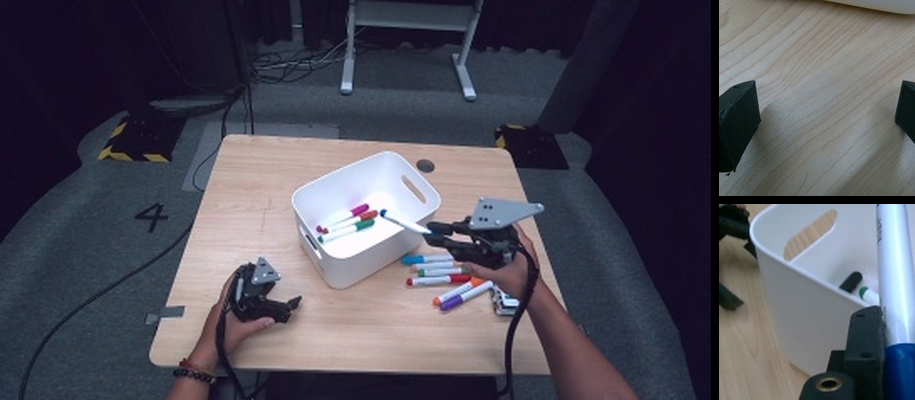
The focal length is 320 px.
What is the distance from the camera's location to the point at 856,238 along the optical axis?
0.368 meters

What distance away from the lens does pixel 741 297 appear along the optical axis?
1.287 feet

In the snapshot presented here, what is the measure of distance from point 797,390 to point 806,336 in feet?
0.253

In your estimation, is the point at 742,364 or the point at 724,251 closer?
the point at 742,364

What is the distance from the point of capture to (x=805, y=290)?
21.0 cm

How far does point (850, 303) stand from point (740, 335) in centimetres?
19.6

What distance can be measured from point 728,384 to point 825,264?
0.153m

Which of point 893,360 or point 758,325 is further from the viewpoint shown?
point 758,325

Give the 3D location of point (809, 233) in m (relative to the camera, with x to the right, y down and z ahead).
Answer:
(-0.008, -0.101, 0.480)

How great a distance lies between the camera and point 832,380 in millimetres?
68

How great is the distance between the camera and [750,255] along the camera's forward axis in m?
0.445

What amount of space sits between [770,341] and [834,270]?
0.348 ft

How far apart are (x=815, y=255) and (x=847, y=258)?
6.8cm

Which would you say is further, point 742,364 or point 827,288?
point 742,364

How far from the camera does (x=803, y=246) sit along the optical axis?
46.2 cm

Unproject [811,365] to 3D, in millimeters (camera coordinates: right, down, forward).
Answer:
(-4, 57, 286)

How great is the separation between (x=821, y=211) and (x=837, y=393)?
10.16 inches

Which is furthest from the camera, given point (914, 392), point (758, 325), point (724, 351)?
point (758, 325)

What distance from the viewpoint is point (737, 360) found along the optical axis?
333mm

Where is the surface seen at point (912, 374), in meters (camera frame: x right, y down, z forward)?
(0.027, 0.020, 0.085)

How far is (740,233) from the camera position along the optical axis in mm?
397

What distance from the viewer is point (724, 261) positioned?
437 millimetres

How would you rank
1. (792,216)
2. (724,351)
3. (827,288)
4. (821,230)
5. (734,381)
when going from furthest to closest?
(821,230)
(724,351)
(734,381)
(792,216)
(827,288)
